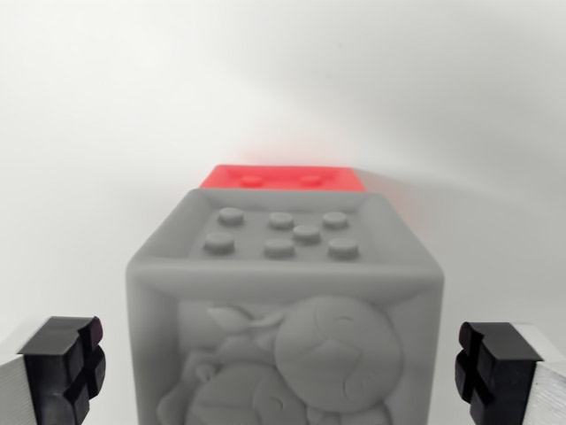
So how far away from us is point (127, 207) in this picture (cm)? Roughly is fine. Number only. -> 18
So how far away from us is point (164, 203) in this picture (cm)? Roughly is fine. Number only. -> 18
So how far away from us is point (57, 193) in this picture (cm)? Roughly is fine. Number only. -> 18
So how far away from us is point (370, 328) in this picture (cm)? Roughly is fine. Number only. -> 8
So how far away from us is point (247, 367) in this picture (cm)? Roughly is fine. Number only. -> 8
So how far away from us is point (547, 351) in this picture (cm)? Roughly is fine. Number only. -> 9
